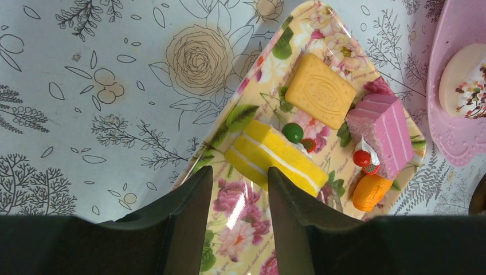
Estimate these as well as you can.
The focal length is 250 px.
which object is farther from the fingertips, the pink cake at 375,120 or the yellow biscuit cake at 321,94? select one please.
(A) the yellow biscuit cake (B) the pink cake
B

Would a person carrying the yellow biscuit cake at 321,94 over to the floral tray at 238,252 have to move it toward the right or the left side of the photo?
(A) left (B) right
A

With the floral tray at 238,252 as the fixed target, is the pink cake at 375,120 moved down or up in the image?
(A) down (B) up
A

